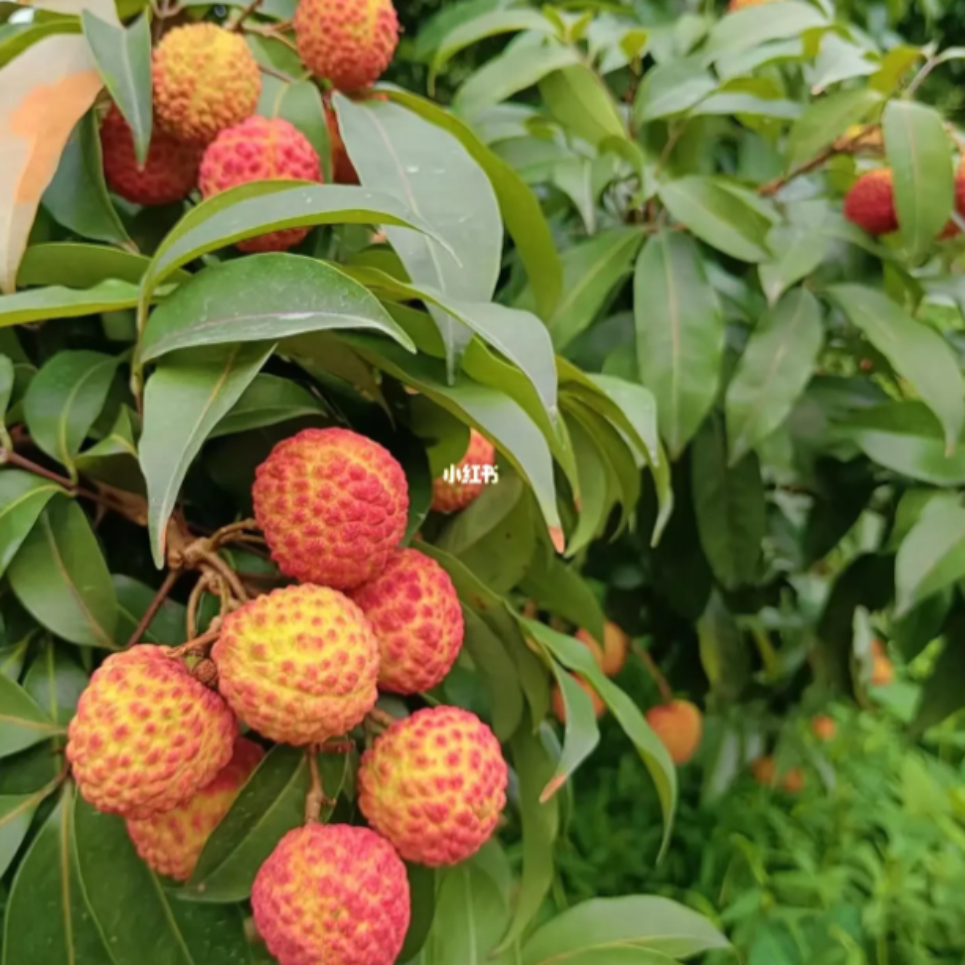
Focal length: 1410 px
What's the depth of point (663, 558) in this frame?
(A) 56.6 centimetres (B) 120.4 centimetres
(A) 56.6 centimetres
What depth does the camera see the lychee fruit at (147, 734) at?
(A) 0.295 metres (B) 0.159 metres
(A) 0.295 metres
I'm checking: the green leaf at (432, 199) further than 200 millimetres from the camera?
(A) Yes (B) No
(A) Yes
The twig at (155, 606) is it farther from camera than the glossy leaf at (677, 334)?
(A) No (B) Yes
(A) No
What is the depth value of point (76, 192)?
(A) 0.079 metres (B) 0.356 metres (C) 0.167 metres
(B) 0.356 metres
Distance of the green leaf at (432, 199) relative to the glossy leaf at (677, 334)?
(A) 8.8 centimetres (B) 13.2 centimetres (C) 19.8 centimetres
(B) 13.2 centimetres
